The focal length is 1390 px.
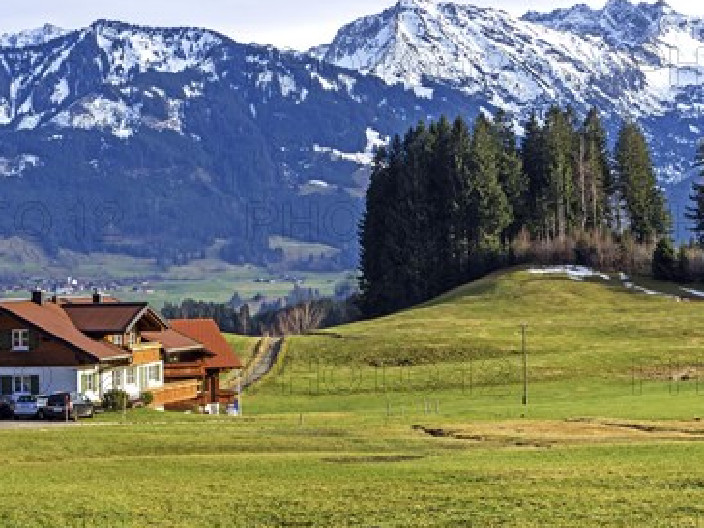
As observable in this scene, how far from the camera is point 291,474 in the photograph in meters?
44.0

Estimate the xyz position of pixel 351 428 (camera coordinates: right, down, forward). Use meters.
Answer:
(-0.04, 7.44, 62.87)

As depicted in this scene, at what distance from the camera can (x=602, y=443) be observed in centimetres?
5241

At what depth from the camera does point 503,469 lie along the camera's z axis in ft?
141

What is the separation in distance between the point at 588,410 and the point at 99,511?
44193 millimetres

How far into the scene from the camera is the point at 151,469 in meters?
47.3

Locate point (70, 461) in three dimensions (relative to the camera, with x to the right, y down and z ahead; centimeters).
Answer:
(-1036, 728, 5188)

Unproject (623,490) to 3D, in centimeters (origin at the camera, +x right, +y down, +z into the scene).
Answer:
(741, 618, 3748)

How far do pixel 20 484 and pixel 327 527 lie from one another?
45.0 ft

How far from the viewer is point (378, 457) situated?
162 ft

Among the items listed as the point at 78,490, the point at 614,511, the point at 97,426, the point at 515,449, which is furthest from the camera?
the point at 97,426

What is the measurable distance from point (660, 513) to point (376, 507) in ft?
24.2

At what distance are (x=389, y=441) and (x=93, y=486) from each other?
52.0 feet

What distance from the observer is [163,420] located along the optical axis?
7404 cm

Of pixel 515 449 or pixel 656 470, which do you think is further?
pixel 515 449

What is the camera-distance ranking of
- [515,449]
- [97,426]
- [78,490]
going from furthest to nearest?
[97,426] → [515,449] → [78,490]

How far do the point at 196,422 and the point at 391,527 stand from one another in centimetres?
3826

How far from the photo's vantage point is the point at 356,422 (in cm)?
6968

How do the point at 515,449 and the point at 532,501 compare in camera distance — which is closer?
the point at 532,501

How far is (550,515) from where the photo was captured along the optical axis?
3372 centimetres

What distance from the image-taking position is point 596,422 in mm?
64746

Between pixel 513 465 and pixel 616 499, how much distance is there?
9.02 m

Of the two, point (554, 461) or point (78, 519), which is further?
point (554, 461)
